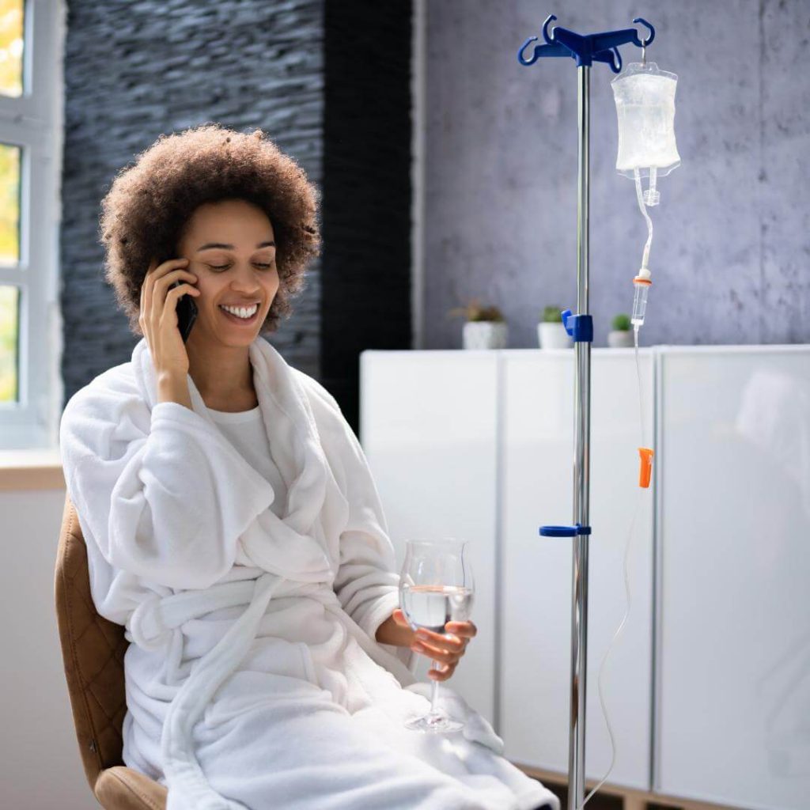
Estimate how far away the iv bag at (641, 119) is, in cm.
188.4
